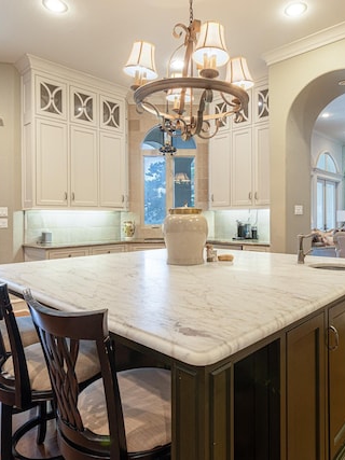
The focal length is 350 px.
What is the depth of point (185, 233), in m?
2.082
